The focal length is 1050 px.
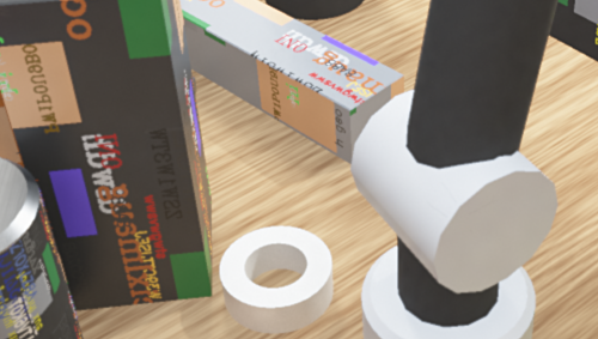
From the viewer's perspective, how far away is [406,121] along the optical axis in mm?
435

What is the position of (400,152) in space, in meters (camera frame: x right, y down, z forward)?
(0.042, -0.007, 0.428)

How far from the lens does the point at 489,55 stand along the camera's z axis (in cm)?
38.0

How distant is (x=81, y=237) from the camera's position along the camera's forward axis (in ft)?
1.66

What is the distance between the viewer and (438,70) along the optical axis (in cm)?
39.4

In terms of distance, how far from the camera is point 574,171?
0.59 meters

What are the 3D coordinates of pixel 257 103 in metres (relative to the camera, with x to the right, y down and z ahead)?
(-0.026, -0.041, 0.654)

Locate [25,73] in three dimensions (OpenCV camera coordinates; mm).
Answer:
(-114, -40, 444)

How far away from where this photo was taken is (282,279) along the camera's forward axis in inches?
21.43

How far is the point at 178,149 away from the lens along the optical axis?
0.47 meters

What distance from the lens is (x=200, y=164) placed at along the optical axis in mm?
540

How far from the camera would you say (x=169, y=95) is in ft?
1.50
